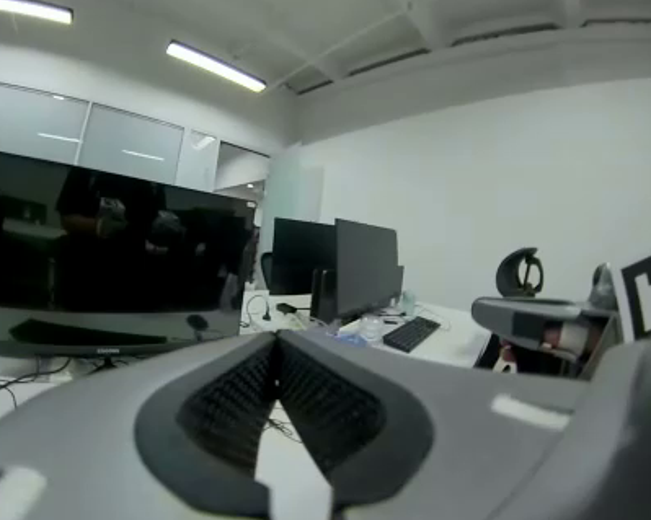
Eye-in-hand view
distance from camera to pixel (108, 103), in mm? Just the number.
1608
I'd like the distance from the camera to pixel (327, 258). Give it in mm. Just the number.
1326
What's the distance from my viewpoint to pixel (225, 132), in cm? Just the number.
275.7
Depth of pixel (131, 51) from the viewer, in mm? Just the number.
1581
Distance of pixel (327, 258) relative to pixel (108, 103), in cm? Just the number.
280.3
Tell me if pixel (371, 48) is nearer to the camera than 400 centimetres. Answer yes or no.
Yes
